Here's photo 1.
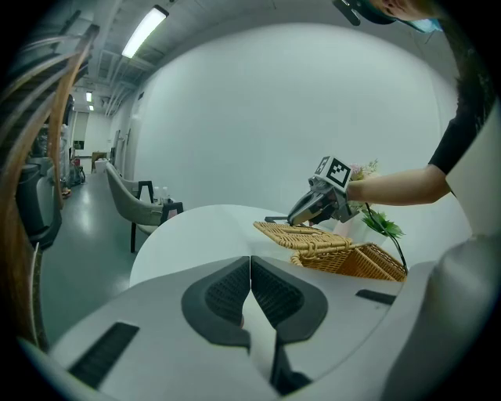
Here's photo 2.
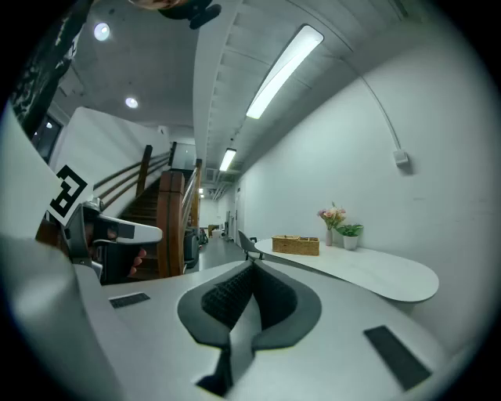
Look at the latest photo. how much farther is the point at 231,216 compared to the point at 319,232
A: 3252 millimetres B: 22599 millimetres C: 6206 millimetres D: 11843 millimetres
A
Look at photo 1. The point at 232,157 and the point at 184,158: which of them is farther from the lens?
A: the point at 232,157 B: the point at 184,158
B
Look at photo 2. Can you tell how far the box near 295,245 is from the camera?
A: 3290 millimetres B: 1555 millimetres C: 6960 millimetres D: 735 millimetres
D
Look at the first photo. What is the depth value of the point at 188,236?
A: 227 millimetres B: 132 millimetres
A
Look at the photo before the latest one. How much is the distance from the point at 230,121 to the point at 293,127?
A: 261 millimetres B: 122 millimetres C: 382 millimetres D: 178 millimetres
C
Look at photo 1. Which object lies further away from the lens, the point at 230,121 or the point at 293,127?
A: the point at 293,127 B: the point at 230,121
B
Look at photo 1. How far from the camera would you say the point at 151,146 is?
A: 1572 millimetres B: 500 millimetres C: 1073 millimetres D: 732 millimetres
C
